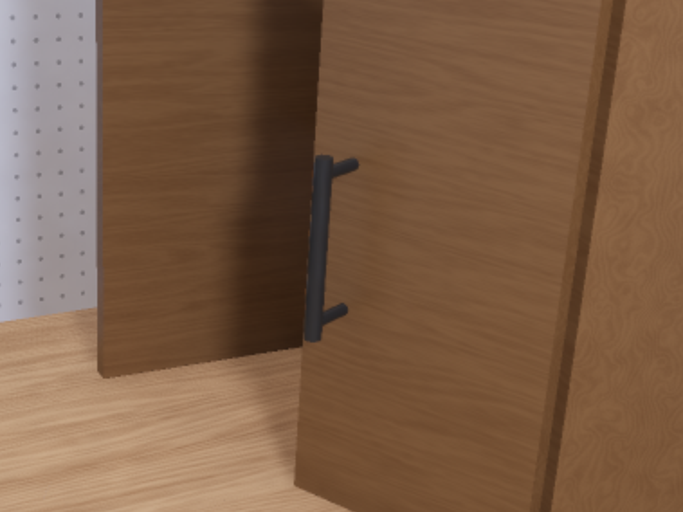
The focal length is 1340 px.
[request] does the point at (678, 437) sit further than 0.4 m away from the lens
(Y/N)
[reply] Y
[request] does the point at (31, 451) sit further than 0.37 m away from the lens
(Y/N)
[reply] Y
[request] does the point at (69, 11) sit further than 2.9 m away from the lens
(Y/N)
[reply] N
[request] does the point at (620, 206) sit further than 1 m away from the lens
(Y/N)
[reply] N
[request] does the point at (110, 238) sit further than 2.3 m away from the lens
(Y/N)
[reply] N
